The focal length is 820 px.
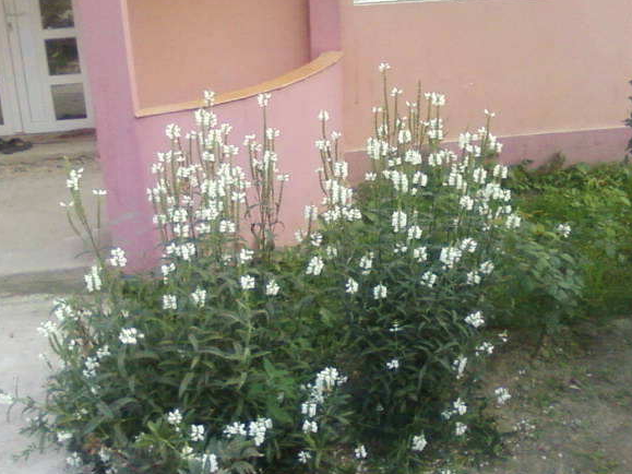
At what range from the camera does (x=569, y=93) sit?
23.2 ft

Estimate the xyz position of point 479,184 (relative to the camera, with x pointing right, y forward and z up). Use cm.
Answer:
(71, 353, 23)

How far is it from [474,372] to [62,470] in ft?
5.82

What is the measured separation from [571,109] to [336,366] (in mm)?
4558

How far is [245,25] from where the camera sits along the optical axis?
680cm

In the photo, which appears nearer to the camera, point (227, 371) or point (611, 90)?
point (227, 371)

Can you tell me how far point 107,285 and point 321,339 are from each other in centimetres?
94

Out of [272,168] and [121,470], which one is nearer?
[121,470]

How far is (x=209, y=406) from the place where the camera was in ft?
10.1

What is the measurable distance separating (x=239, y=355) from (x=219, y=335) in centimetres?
11

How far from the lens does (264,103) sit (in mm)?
3715

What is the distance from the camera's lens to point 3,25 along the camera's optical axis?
7.93 m

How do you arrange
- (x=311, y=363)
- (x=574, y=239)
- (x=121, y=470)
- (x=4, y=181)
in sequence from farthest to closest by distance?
(x=4, y=181) → (x=574, y=239) → (x=311, y=363) → (x=121, y=470)

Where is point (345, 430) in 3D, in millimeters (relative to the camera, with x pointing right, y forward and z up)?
(124, 3452, -817)

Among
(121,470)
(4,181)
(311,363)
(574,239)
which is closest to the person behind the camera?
(121,470)

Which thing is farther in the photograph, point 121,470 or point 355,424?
point 355,424

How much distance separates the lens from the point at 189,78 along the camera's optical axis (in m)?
6.85

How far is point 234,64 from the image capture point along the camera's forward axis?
6853 millimetres

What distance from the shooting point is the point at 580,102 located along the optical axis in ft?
23.4

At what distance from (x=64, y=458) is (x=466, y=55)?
477 cm

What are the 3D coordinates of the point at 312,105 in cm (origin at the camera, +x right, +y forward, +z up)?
(-2, 558, 90)

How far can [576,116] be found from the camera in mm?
7159

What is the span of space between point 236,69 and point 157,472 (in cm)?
458
